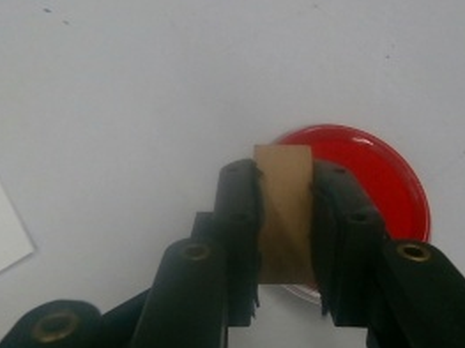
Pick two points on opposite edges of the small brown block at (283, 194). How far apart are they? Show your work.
True span: about 3.7 cm
Edges: (283, 145), (285, 283)
Span in the image = sqrt((285 - 283)^2 + (283 - 145)^2) = 138 px
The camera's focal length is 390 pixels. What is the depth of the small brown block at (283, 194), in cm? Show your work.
Depth = focal length * true span / span in the image = 390 * 3.7 / 138 = 10.5 cm
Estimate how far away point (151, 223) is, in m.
0.162
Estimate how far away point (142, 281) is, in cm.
15.1
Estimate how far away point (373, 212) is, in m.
0.080
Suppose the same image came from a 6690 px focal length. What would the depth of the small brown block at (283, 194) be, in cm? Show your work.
Depth = focal length * true span / span in the image = 6690 * 3.7 / 138 = 179.4 cm
